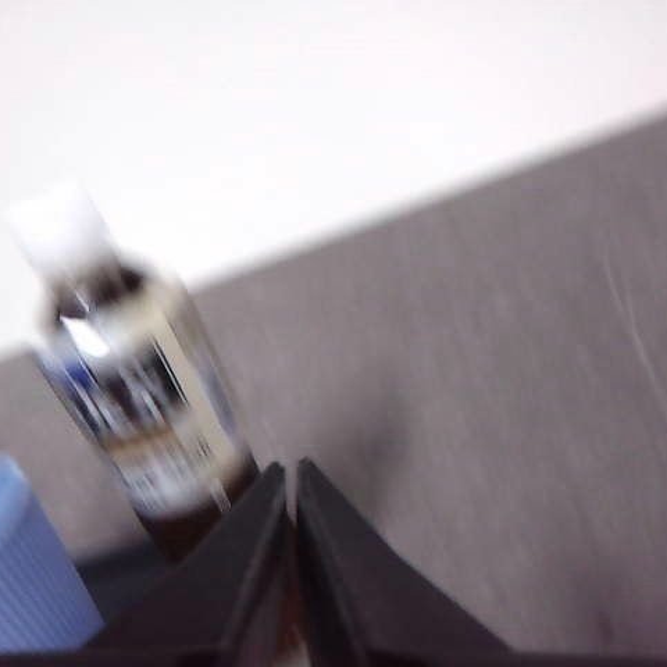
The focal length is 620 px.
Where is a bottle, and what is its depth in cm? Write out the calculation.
Position in the image: (124, 353)
Edge pixels: (64, 403), (197, 315)
Apparent span = √((197 - 64)² + (403 - 315)²) = 159 px
Physical span ≈ 5.9 cm
Depth = focal length × physical span / apparent span = 620 × 5.9 / 159 = 23.0 cm
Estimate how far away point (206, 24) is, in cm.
59.7
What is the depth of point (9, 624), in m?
0.26
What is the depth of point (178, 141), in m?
0.65
